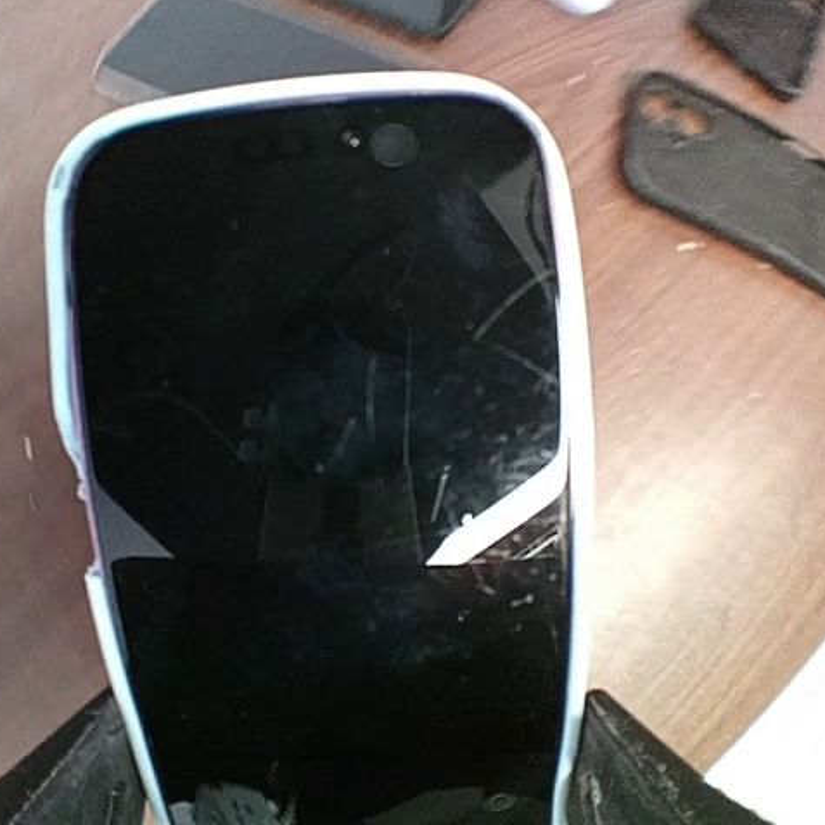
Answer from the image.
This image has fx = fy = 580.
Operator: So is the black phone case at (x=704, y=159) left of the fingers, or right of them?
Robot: Right!
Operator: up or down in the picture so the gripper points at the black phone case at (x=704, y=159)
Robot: Go up.
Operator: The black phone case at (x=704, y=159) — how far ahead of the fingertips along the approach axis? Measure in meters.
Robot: About 0.183 metres, forward only.
